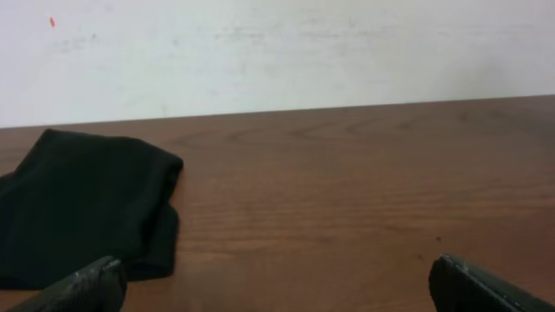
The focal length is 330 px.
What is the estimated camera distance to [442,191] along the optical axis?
1.370 feet

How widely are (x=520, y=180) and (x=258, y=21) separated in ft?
1.514

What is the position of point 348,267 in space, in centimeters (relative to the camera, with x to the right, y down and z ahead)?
(6.8, 10.6, 30.8)

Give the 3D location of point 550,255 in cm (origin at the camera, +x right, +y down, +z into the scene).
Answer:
(27.8, 10.1, 32.6)

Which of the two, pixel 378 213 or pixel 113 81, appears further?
pixel 113 81

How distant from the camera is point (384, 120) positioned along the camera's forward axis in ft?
1.971

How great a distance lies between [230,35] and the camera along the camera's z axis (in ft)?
1.802

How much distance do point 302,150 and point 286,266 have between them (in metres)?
0.222

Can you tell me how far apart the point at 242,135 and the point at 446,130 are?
35.8 centimetres

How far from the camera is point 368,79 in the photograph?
636 mm

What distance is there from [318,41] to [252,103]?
16.4 cm

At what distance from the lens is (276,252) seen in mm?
322

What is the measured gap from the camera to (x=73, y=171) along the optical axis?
0.368 meters

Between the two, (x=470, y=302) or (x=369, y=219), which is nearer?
(x=470, y=302)

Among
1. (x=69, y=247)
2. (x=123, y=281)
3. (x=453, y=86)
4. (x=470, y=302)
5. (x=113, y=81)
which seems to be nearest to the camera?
(x=470, y=302)

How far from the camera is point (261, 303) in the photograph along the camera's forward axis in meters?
0.273

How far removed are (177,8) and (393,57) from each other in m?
0.402

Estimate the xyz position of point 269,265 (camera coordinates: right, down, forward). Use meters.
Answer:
(-0.008, 0.104, 0.308)

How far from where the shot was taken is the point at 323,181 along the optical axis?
431mm

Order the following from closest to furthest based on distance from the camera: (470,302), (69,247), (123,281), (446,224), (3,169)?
(470,302) < (123,281) < (69,247) < (446,224) < (3,169)

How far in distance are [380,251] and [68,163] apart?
1.184 feet

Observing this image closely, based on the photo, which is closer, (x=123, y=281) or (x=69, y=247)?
(x=123, y=281)

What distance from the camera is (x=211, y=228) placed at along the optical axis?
0.349 meters
